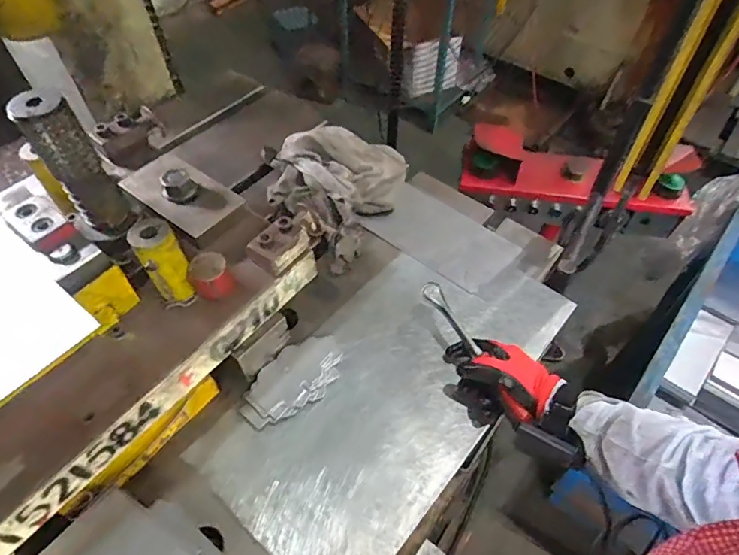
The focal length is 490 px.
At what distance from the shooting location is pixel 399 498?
21.94 inches

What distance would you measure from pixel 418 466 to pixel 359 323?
0.686 ft

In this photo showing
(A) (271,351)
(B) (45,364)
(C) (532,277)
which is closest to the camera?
(B) (45,364)

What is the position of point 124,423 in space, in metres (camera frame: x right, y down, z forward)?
(-0.238, 0.142, 0.495)

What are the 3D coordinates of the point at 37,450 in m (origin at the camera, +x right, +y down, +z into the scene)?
(-0.300, 0.156, 0.465)

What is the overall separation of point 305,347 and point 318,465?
0.146 meters

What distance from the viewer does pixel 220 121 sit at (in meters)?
0.984

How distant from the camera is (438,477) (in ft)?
1.876

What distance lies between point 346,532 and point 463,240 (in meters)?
0.460

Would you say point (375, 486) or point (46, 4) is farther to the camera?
point (375, 486)

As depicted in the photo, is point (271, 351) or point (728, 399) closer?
point (271, 351)

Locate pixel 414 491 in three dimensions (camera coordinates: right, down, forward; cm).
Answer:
(5.2, 24.5, 56.3)

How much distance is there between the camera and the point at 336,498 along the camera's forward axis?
55.9 centimetres

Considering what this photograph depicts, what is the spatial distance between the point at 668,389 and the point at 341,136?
1.130m

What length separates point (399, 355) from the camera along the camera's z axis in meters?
0.670

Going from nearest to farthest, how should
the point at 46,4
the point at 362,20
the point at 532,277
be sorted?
the point at 46,4
the point at 532,277
the point at 362,20

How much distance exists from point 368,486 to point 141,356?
0.286m

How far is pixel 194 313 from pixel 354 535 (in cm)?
29.8

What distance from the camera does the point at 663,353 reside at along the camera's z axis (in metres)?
1.031

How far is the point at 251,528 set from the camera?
1.777 ft

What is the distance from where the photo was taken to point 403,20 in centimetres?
223.4

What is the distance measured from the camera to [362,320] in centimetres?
70.2

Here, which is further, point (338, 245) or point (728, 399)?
point (728, 399)
